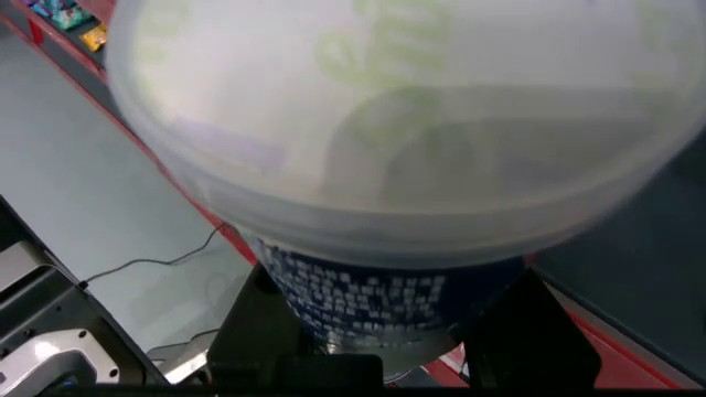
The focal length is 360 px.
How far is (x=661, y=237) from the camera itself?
0.247 metres

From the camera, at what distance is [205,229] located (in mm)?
1294

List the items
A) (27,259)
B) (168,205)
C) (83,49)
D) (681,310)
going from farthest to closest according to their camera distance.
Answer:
(168,205)
(83,49)
(27,259)
(681,310)

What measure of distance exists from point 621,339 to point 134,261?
1400 millimetres

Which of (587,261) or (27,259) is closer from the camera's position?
(587,261)

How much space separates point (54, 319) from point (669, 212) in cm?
57.5

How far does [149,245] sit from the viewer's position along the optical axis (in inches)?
50.72

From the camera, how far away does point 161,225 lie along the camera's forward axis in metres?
1.322

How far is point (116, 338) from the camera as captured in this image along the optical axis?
401 mm

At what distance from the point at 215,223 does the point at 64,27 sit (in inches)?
30.10

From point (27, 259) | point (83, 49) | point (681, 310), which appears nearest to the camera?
point (681, 310)

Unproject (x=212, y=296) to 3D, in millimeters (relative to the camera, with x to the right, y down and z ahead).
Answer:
(-456, 314, 1189)

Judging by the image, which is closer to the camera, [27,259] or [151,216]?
[27,259]

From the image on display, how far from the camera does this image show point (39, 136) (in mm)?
1558

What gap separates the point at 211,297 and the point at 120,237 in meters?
0.435

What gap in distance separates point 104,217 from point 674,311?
5.232ft

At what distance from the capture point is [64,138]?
1549 mm

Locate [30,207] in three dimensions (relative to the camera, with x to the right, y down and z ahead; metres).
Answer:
(-1.236, 0.029, 1.398)

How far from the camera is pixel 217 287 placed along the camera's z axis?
3.931 ft

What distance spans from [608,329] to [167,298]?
1.267 m

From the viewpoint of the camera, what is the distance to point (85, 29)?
45.07 inches

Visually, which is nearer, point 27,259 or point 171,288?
point 27,259

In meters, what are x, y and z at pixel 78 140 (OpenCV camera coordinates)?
(-1.159, -0.253, 1.539)
